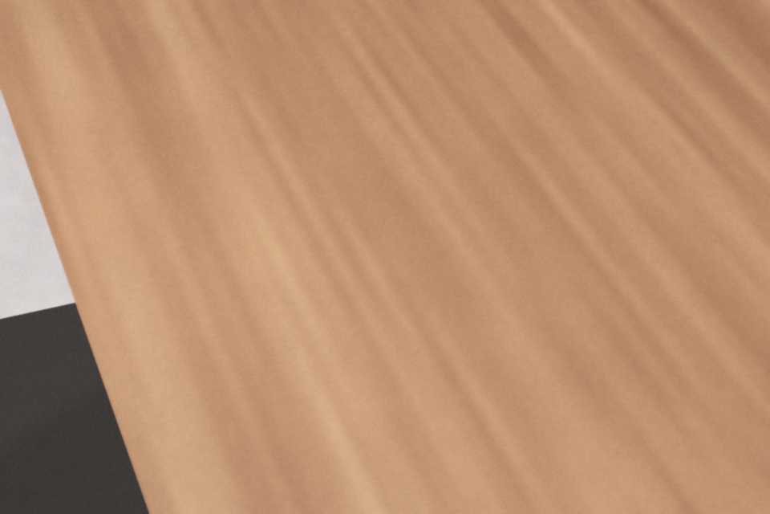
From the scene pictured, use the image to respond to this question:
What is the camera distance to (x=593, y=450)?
132 mm

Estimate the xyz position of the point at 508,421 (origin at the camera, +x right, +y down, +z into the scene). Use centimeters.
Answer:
(1.5, 2.0, 13.5)

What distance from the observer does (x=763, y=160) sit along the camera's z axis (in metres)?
0.159

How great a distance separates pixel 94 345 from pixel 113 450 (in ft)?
1.334

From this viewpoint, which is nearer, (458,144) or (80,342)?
(458,144)

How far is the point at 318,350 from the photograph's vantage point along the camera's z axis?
0.142 m

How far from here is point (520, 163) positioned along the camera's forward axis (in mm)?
161

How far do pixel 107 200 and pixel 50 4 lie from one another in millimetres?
48

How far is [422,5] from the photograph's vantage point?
0.603ft

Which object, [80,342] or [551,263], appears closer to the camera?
[551,263]

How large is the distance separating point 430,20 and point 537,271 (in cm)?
5.4

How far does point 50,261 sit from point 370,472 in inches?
52.18

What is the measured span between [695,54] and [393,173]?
2.08 inches

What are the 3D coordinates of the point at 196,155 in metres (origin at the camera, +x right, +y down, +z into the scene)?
(-0.028, -0.015, 0.165)

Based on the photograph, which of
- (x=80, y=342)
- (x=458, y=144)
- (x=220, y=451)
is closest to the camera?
(x=220, y=451)

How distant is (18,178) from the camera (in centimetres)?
148.0

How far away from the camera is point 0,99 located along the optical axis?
1578 millimetres

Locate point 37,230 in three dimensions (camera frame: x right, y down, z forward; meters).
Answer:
(-0.444, -0.033, 1.422)

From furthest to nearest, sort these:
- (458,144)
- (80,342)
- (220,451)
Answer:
(80,342), (458,144), (220,451)

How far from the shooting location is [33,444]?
535 mm

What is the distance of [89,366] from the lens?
1.844 ft
